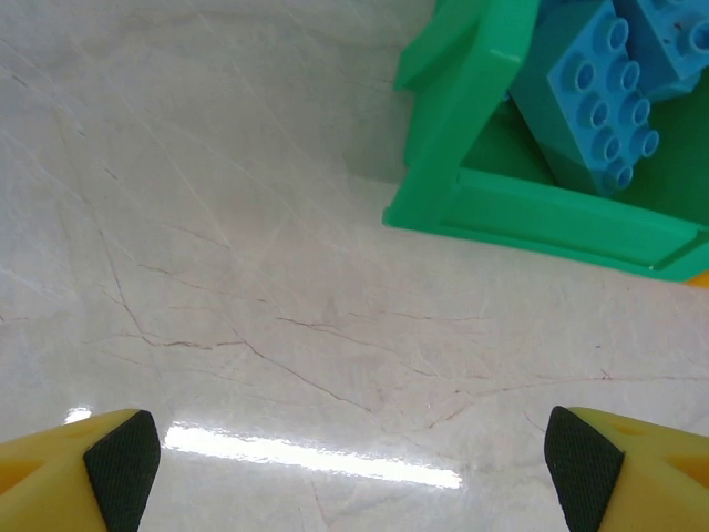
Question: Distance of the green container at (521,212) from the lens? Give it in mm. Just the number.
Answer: 137

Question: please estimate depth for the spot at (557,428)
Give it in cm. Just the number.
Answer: 8.9

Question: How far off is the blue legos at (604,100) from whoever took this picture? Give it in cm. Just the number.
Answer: 13.8

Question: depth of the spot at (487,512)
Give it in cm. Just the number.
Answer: 19.6

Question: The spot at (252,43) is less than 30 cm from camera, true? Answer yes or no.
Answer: yes

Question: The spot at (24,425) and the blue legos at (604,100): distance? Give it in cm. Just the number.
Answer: 22.7

